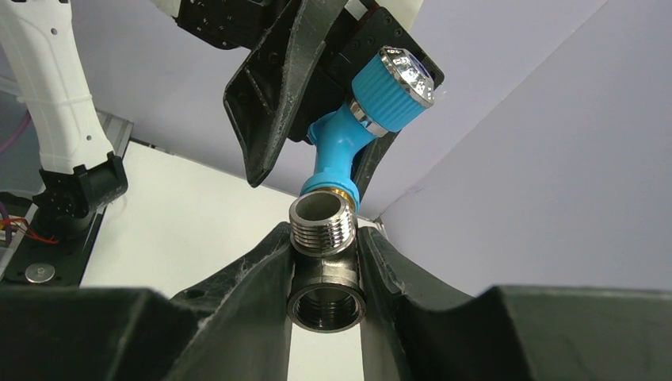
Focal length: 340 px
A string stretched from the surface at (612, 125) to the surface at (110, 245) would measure 36.2 inches.
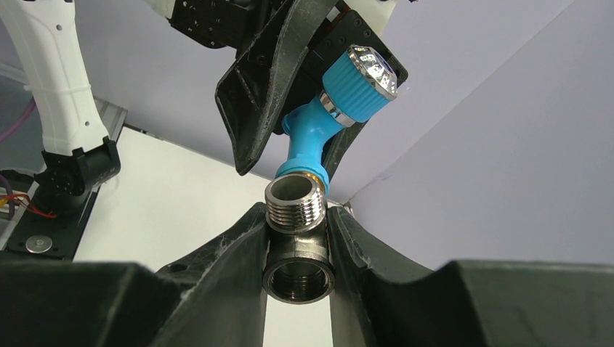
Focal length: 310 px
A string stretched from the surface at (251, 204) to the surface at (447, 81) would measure 23.7 inches.
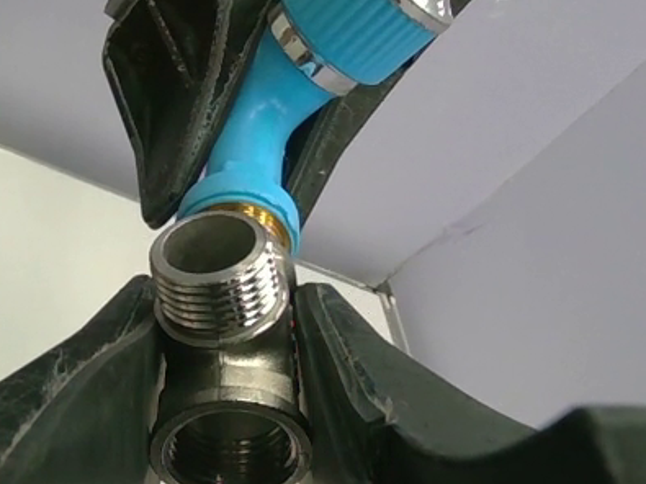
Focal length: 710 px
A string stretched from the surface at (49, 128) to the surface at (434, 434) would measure 32.3 inches.
